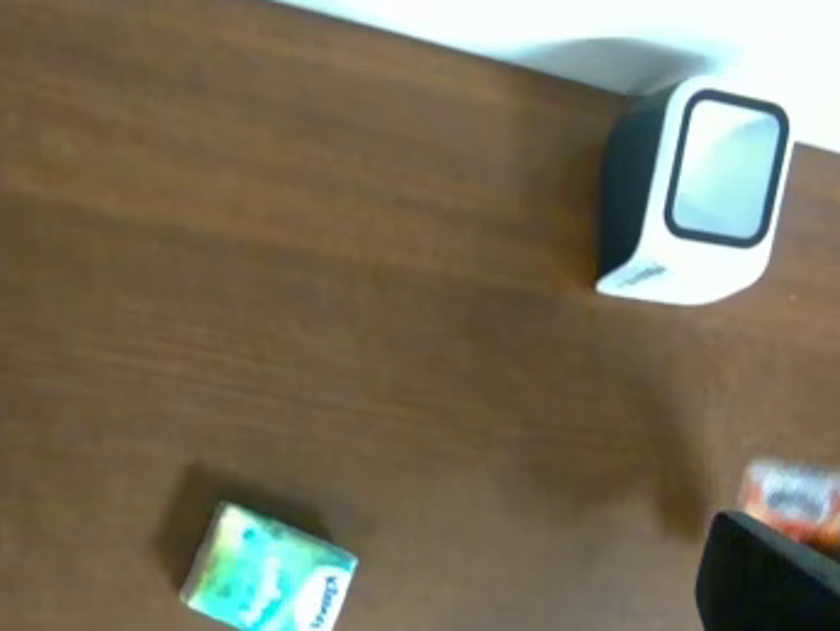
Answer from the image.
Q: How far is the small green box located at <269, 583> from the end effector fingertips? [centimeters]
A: 31.5 cm
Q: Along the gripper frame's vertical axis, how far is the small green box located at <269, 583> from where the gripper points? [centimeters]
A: down 23.1 cm
